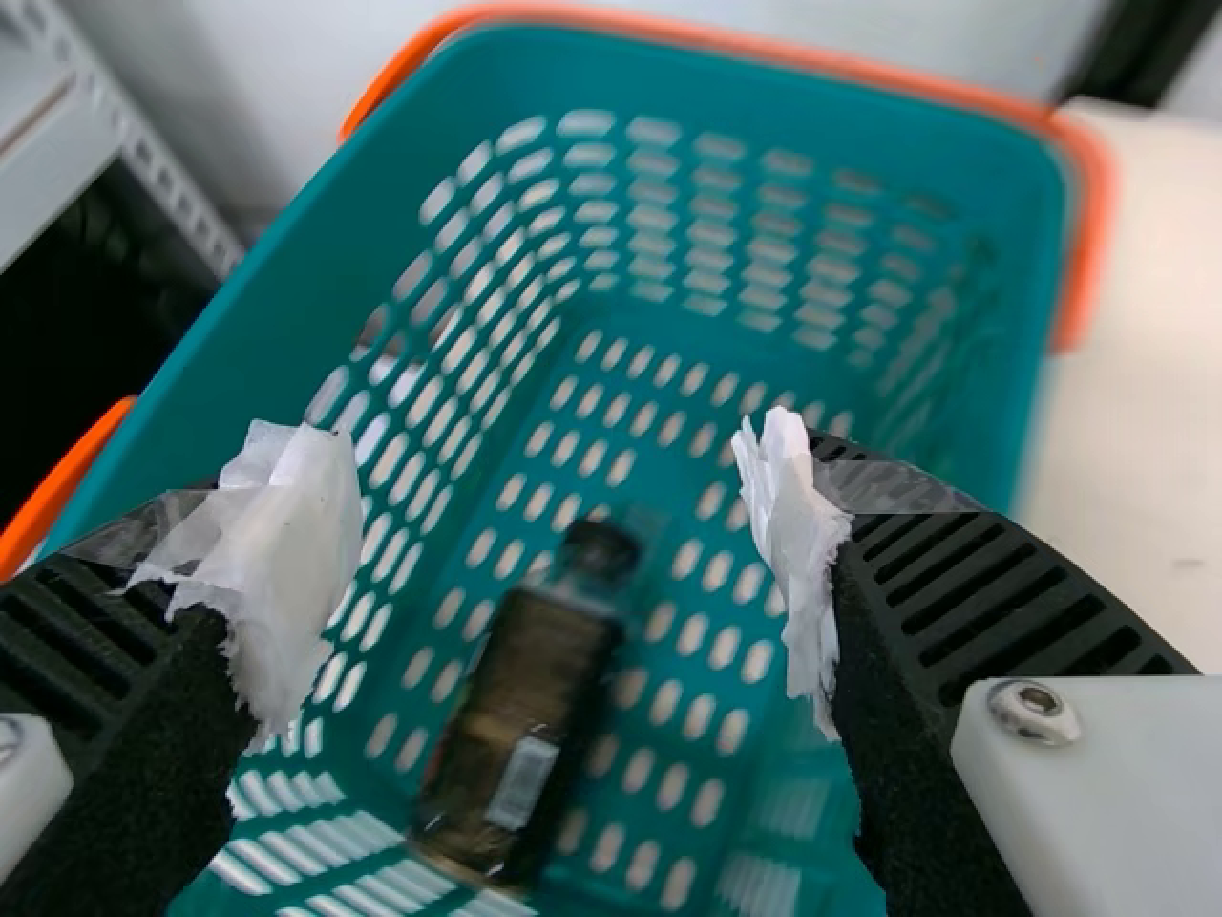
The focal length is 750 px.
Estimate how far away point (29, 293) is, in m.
0.848
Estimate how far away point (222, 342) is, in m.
0.255
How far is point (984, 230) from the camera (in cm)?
28.9
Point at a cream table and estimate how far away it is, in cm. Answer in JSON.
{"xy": [1171, 421], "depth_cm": 25.2}
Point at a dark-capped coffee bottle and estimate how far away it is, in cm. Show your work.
Pixel: (527, 707)
Opposite edges: (458, 878), (611, 522)
Size in the image = √((611 − 458)² + (878 − 522)²) = 387 px
Real size ≈ 16.8 cm
Depth = focal length × real size / size in the image = 750 × 16.8 / 387 = 32.6 cm
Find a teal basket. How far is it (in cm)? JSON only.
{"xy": [764, 107], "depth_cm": 30.4}
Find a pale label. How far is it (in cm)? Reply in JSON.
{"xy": [524, 780], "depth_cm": 30.6}
